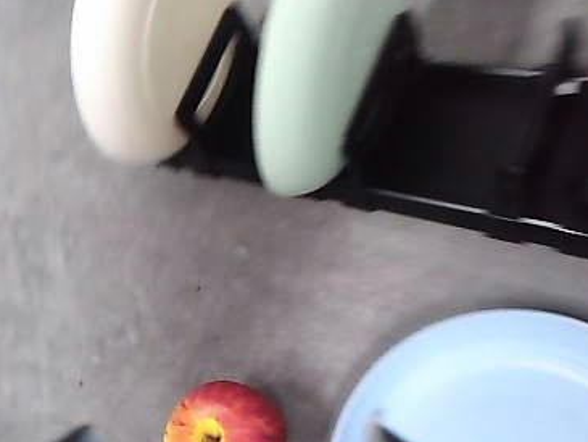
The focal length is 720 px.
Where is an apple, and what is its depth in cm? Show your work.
Position in the image: (226, 429)
Endpoints: (165, 439), (285, 439)
Size in pixels = 285 - 165 = 120 px
Actual size ≈ 7.4 cm
Depth = focal length * actual size / size in pixels = 720 * 7.4 / 120 = 44.4 cm
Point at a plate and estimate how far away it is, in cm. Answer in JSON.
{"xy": [540, 408], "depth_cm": 41.4}
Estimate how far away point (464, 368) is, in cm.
43.9
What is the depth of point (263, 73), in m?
0.368
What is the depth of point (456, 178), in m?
0.485
